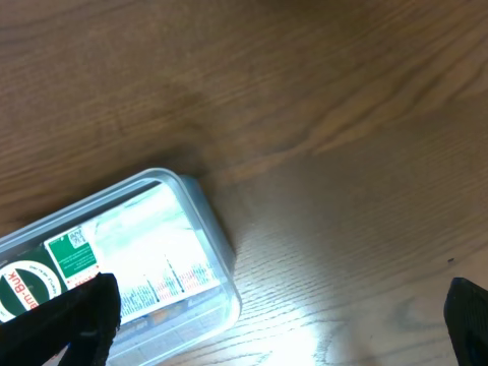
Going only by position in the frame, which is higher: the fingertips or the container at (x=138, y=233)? the container at (x=138, y=233)
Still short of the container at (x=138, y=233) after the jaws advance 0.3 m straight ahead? no
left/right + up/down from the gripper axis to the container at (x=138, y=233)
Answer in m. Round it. left by 0.12 m, then down by 0.08 m
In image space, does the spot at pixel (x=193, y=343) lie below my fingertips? yes
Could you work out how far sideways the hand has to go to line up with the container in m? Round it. left by 0.12 m
